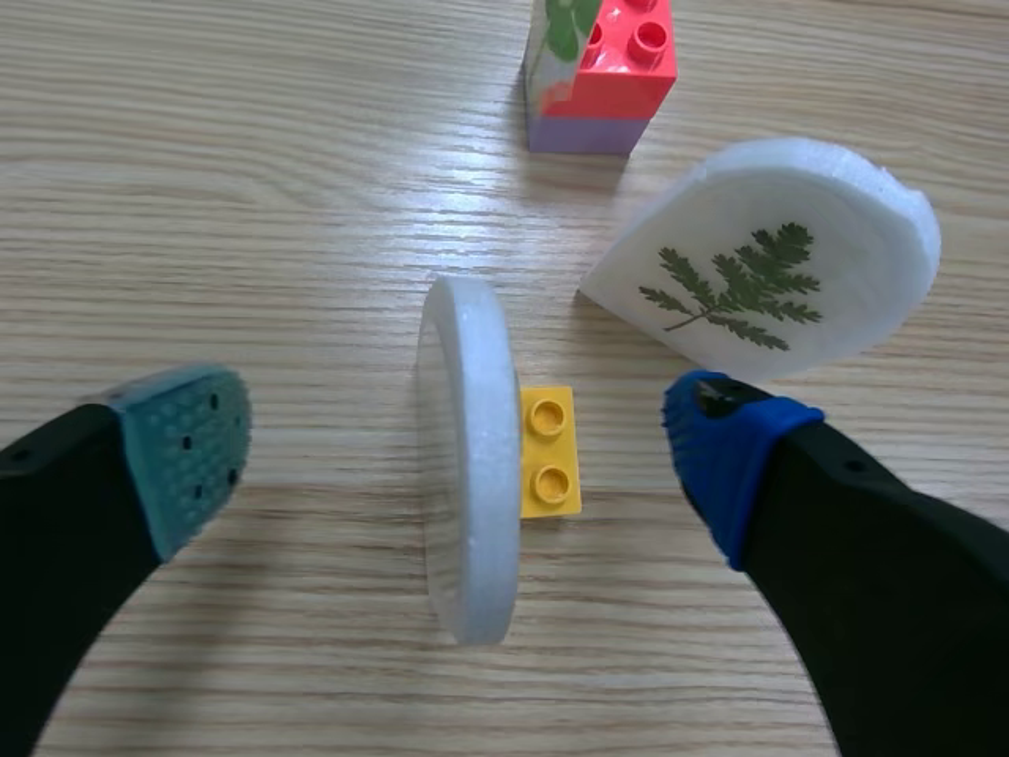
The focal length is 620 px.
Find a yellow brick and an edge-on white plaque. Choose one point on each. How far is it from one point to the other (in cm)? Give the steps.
Yellow brick: pixel (547, 451), depth ≈ 15.6 cm
Edge-on white plaque: pixel (469, 475), depth ≈ 9.0 cm
Gap in the image plane ≈ 1.6 cm
Depth gap = 15.6 − 9.0 = 6.6 cm
Straight-line distance = √(gap in the image plane² + depth gap²) = √(1.6² + 6.6²) = 6.8 cm
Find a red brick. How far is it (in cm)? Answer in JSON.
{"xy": [607, 71], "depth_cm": 15.5}
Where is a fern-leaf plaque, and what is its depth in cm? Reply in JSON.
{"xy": [773, 276], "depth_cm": 12.7}
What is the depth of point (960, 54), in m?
0.220
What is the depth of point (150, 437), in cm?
9.4
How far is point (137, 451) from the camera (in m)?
0.092
